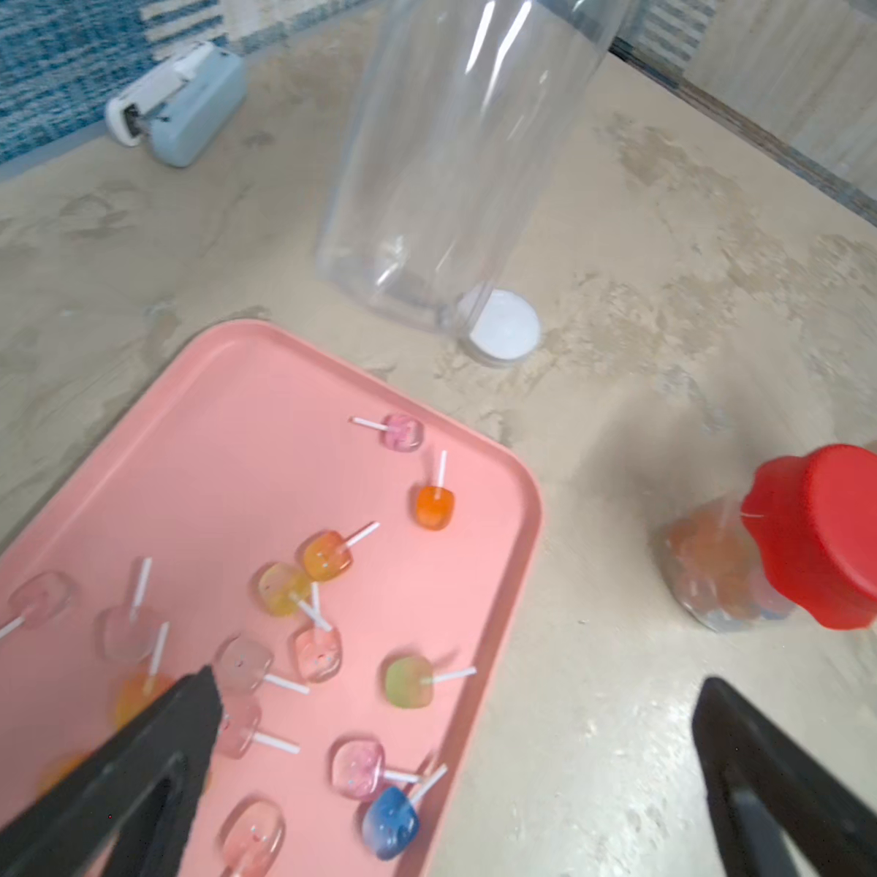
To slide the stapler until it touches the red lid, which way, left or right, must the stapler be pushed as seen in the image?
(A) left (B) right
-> (B) right
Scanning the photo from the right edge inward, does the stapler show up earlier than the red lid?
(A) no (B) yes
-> (A) no
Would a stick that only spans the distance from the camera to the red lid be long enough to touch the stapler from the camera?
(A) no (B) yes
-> (A) no
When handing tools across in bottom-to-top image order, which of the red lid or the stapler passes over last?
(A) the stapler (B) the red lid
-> (A) the stapler
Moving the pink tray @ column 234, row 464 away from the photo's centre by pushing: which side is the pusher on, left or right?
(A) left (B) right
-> (B) right
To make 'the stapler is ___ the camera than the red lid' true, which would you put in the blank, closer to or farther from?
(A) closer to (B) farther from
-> (B) farther from
